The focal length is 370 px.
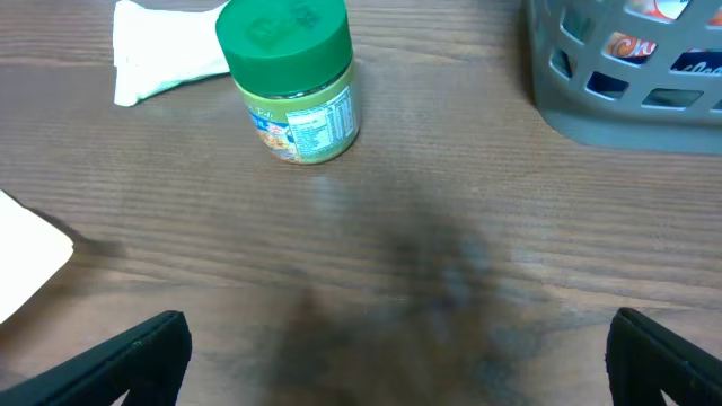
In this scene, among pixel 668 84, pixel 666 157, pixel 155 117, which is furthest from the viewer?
pixel 155 117

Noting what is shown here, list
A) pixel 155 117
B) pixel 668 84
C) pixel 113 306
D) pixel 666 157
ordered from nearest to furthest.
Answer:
pixel 668 84 → pixel 113 306 → pixel 666 157 → pixel 155 117

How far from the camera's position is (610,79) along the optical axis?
0.600 ft

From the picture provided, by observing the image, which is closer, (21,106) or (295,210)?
(295,210)

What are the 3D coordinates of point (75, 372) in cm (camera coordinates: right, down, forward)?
(-5.0, 2.9, 6.2)

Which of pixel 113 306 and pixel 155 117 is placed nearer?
pixel 113 306

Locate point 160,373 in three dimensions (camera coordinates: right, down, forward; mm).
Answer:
(-46, 39, 83)

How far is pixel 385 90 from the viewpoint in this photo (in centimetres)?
26.7

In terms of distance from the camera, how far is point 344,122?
0.219 meters

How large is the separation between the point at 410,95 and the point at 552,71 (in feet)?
0.310

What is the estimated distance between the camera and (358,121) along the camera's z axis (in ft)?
0.780

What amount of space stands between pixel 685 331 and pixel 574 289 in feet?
0.162

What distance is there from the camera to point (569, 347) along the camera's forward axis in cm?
17.0

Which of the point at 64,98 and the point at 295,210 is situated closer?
the point at 295,210

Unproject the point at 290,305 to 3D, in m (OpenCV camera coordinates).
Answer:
(-0.038, 0.052, 0.190)

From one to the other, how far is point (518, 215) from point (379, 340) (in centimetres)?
10.4

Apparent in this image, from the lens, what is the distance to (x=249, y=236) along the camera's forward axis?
21.3cm

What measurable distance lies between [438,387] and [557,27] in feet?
0.608

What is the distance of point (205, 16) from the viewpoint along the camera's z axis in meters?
0.279

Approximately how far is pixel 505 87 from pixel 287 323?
214 mm

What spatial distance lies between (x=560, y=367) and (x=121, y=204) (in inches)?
10.34

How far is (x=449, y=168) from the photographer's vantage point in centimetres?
22.8

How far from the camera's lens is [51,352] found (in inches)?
7.30
